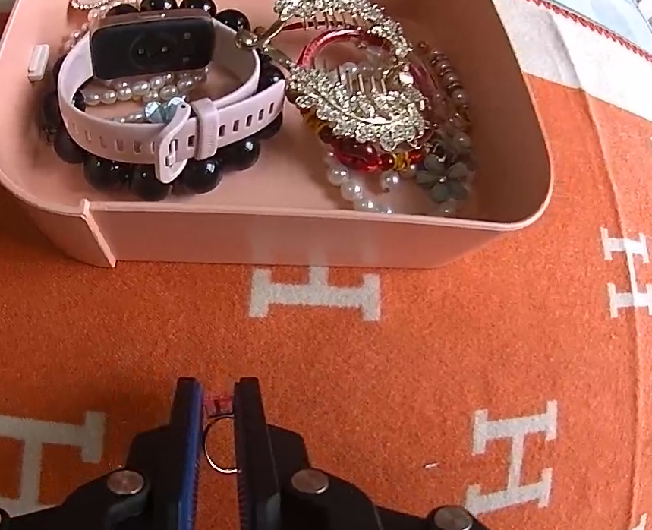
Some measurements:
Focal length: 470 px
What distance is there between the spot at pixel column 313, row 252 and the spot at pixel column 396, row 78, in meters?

0.077 meters

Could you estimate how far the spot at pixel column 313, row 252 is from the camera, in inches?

5.6 inches

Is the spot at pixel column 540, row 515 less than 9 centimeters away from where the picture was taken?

no

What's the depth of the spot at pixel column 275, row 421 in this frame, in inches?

5.6 inches

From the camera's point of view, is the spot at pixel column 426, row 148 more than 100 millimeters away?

yes

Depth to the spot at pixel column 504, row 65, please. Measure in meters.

0.160 meters

